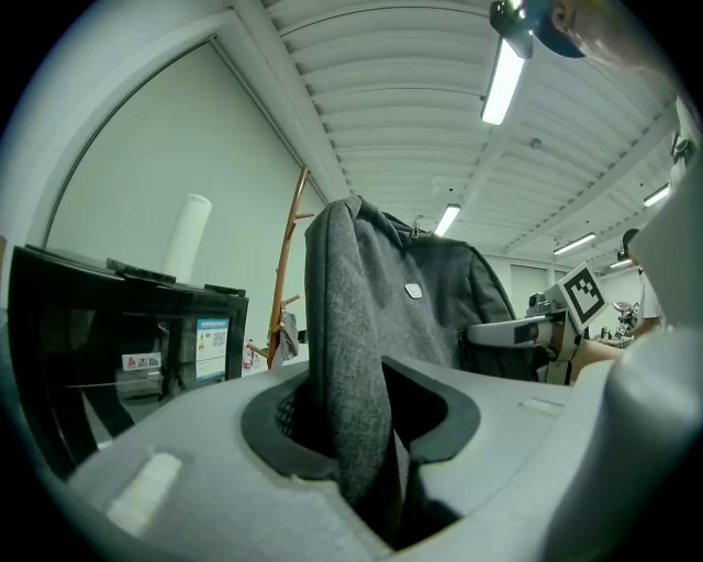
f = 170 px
the spot at (425, 179) range from camera = 2.07 m
farther object (the spot at (413, 167) | the spot at (379, 141)) = The spot at (413, 167)
dist the spot at (226, 284) to the spot at (413, 167) = 2.48 m
